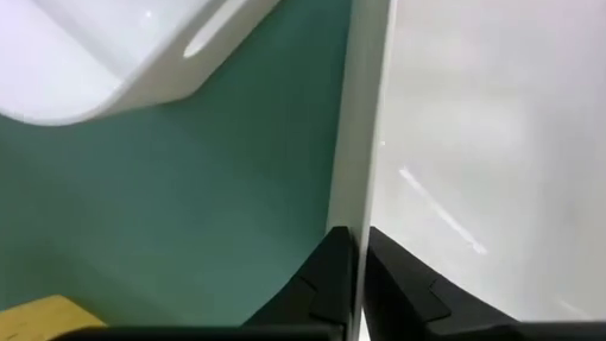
Q1. What's the camera's distance to the white rectangular plastic basket at (542, 149)? Round it. Reply in plain English.
A1. It's 17 centimetres away.

Q2. Is pixel (455, 2) more remote from the camera than pixel (269, 127)? Answer yes or no.
A2. no

Q3. In three-dimensional space, how far apart are the white rectangular plastic basket at (542, 149) and the green mat at (185, 196)? Round it. Reply in plain English.
A3. Looks like 16 centimetres.

Q4. Hey, which is nearer the camera, pixel (16, 183) or pixel (554, 95)? Reply in plain English.
A4. Pretty sure it's pixel (554, 95).

Q5. Report the depth value at pixel (112, 52). Round it. Reply in plain English.
A5. I'd estimate 18 centimetres.

